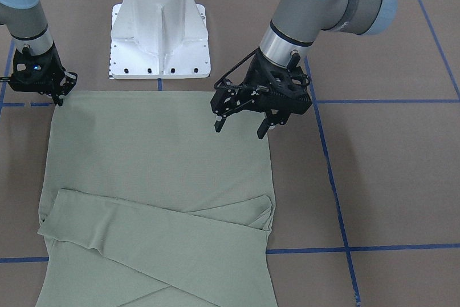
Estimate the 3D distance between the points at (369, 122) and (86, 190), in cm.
72.7
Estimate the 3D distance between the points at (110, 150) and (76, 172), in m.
0.096
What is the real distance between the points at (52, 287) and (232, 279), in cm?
36.4
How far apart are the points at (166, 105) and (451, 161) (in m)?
0.721
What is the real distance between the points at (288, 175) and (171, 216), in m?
0.297
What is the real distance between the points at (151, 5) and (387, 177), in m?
0.686
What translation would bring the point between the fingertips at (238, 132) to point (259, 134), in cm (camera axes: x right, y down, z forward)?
4.3, 0.3, 0.9
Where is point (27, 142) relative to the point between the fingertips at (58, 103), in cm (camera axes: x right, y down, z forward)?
-6.1, 10.5, -4.6
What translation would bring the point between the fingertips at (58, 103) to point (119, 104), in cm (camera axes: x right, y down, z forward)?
14.8, 0.0, 1.1
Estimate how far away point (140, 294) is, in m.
0.792
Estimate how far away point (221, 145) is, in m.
0.954
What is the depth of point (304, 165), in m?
0.946
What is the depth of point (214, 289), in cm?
80.7
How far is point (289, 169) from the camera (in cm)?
93.5
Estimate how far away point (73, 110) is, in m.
0.976
